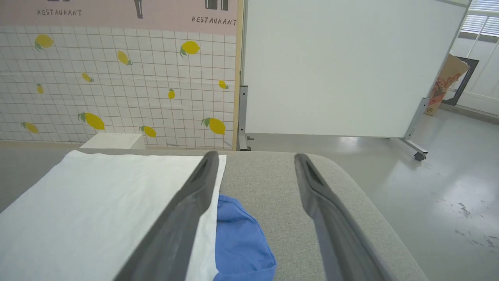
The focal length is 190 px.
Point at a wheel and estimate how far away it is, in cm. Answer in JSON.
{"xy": [420, 156], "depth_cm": 122.6}
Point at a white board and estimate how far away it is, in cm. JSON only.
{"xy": [344, 59], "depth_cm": 101.6}
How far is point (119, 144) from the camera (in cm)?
87.4
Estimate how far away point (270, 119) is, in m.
1.160
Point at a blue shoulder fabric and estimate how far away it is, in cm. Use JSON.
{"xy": [245, 258], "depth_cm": 25.0}
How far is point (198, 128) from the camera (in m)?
0.983
